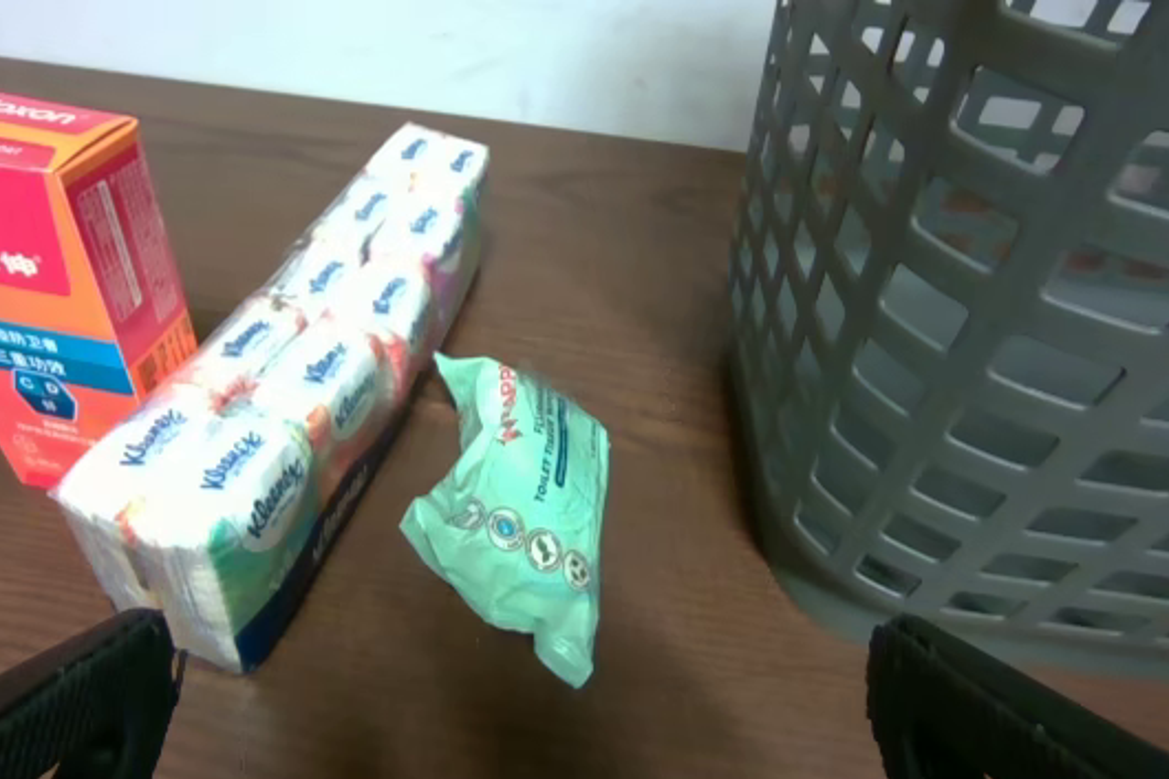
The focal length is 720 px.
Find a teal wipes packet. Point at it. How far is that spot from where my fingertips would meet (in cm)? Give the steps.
Where the fingertips would meet: pixel (514, 652), depth ~ 9.5 cm
Teal wipes packet: pixel (503, 526), depth ~ 22.8 cm
Ahead = object depth - fingertip depth = 22.8 - 9.5 = 13.3 cm
Right of the fingertips ~ -0.5 cm
Down from the fingertips ~ 0.7 cm
Straight-line distance = sqrt(ahead**2 + right**2 + down**2) = sqrt(13.3**2 + (-0.5)**2 + 0.7**2) = 13.3 cm
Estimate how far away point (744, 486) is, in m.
0.316
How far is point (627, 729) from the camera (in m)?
0.233
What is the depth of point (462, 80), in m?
0.571
